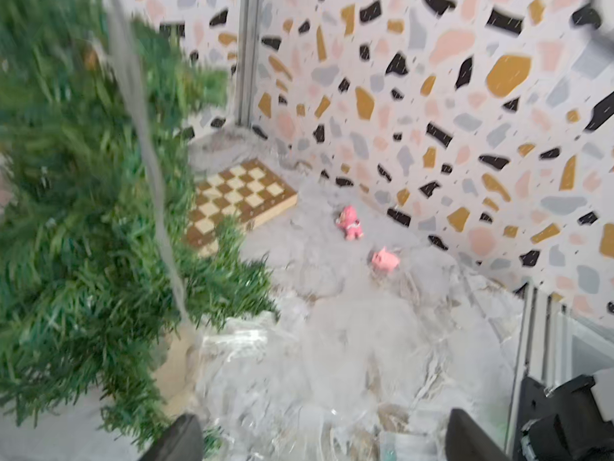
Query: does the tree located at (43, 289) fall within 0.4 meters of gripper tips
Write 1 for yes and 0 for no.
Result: 1
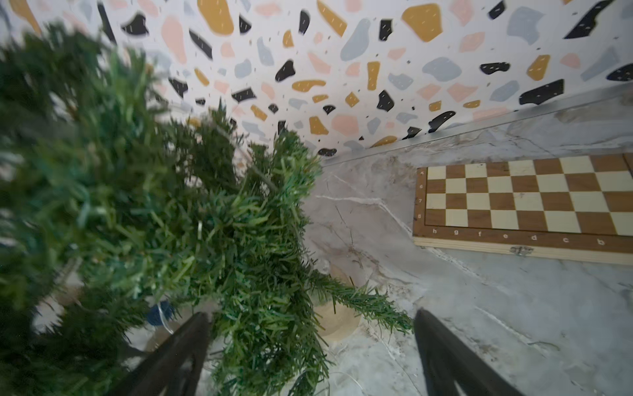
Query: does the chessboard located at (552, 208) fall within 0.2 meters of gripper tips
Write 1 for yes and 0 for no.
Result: 0
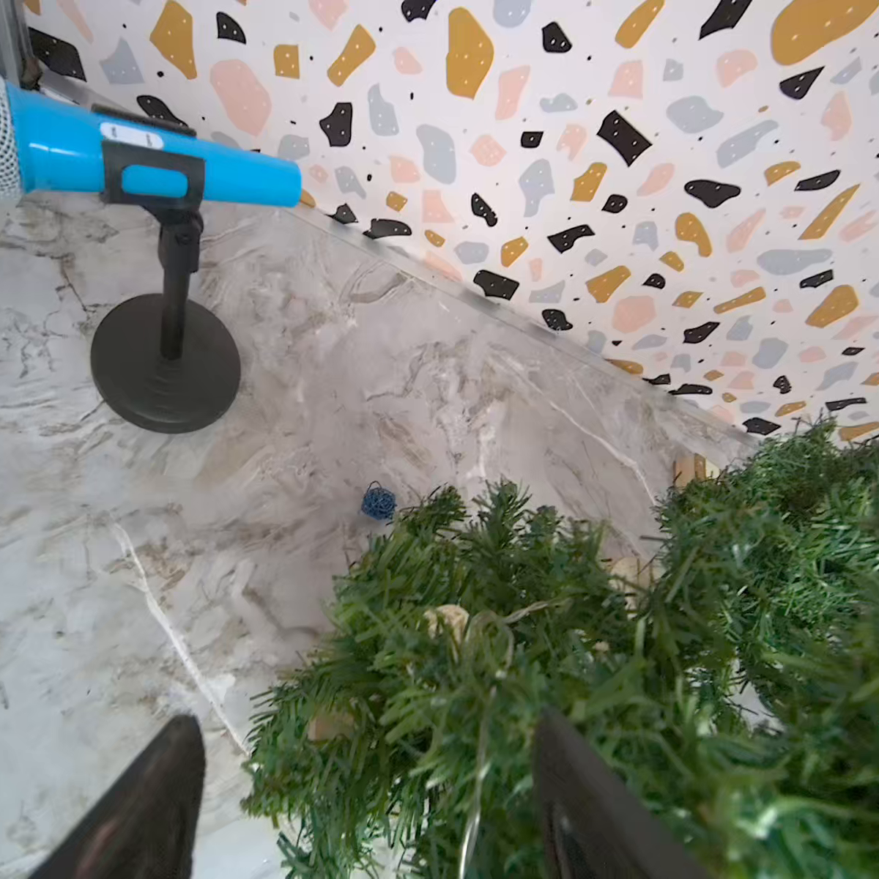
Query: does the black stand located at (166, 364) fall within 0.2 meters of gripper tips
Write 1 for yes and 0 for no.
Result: 0
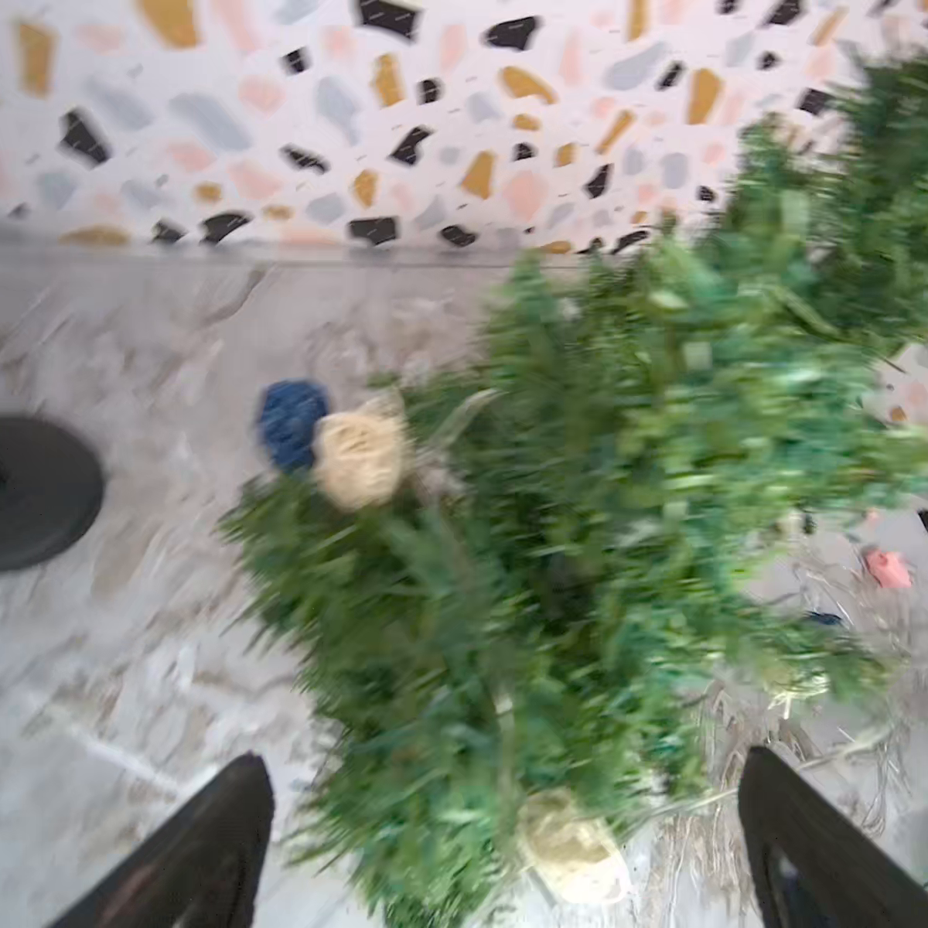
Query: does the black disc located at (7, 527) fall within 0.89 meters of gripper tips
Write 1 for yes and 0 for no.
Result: 1
